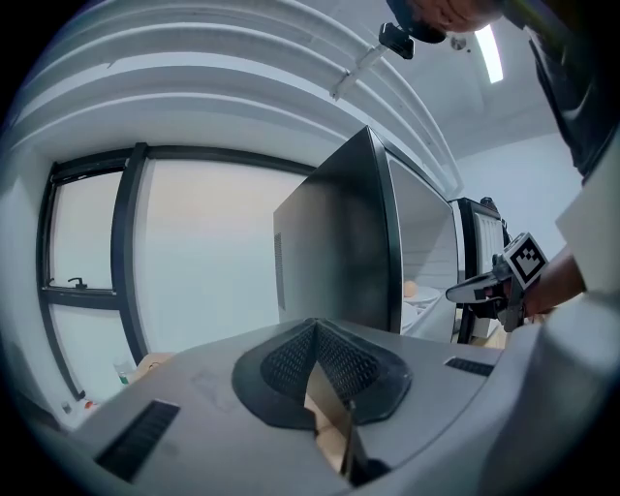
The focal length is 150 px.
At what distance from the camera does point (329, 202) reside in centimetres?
18.2

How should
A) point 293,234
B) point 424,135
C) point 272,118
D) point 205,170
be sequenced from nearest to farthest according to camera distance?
1. point 293,234
2. point 272,118
3. point 205,170
4. point 424,135

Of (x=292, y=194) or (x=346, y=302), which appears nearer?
(x=346, y=302)

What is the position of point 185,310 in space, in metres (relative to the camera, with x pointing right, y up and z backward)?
(-0.680, -0.340, -0.607)

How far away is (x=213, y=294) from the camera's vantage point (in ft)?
2.263

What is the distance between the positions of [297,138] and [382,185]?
878 millimetres

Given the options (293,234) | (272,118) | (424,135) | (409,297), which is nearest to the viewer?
(293,234)

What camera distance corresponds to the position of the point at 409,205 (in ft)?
0.939

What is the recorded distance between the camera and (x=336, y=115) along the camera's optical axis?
78.6 centimetres

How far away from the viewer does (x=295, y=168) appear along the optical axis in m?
0.983

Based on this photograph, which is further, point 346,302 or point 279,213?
point 279,213

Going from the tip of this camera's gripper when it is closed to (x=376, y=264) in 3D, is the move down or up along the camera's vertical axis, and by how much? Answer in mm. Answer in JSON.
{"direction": "up", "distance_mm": 37}

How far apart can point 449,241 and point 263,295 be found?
35.17 inches

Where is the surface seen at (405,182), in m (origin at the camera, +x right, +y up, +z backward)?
(0.140, 0.098, -0.188)

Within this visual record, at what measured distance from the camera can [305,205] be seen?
0.239 metres

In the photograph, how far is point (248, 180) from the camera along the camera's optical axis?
845 millimetres

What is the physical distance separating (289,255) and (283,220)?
0.088m

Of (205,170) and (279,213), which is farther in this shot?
(205,170)

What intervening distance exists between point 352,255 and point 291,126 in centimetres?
87.5

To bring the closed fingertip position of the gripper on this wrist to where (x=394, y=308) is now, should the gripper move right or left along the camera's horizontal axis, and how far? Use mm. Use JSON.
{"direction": "right", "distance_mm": 67}

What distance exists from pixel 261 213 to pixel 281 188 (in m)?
0.238

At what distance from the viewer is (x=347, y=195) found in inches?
6.11

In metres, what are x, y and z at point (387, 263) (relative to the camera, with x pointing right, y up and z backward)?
(0.066, -0.014, -0.119)

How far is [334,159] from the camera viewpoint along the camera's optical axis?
16.9cm

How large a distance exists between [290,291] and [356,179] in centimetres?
25.7

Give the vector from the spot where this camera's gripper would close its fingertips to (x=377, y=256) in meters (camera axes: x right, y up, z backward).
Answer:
(0.052, 0.045, -0.017)

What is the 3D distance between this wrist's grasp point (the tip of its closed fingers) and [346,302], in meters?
0.062
